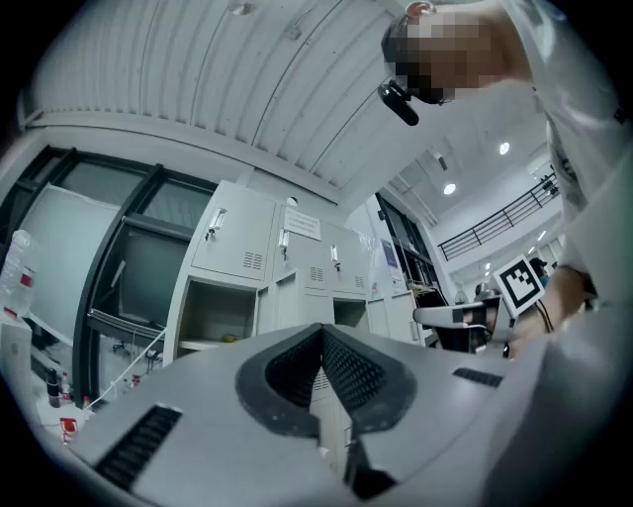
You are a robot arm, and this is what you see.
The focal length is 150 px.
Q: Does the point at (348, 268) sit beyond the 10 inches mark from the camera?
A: yes
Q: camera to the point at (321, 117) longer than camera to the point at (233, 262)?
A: yes
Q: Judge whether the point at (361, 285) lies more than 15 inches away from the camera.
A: yes
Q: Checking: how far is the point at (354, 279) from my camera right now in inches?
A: 31.7 inches
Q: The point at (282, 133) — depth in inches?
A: 48.6 inches
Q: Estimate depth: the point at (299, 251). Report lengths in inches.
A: 26.7 inches
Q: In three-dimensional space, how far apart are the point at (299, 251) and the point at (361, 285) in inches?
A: 16.2 inches
